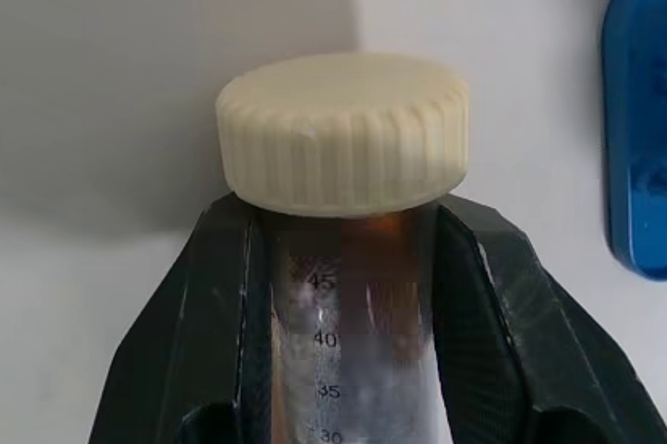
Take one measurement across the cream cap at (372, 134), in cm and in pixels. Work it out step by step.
Physical size: about 3.1 cm
Edges: (218, 134), (467, 134)
Size in the image = 467 - 218 = 249 px
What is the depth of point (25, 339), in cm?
9.8
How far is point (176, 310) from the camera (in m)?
0.069
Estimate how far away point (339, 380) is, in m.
0.089
